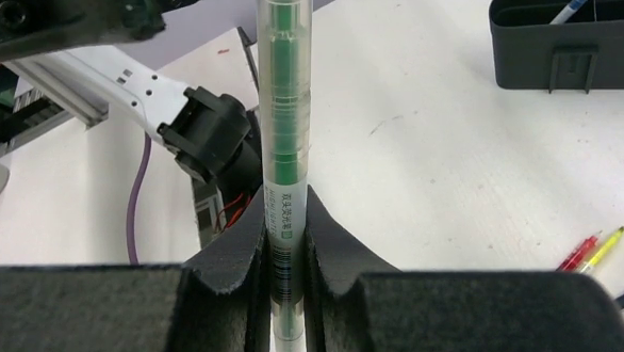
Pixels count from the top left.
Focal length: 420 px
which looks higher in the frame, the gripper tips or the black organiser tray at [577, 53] In the frame, the black organiser tray at [577, 53] appears higher than the gripper tips.
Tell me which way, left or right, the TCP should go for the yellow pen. The answer is right.
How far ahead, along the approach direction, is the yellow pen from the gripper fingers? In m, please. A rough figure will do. 0.06 m.
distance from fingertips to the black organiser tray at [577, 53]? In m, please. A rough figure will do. Around 0.37 m, I'd say.
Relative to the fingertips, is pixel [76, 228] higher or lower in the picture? Pixel [76, 228] is lower in the picture.
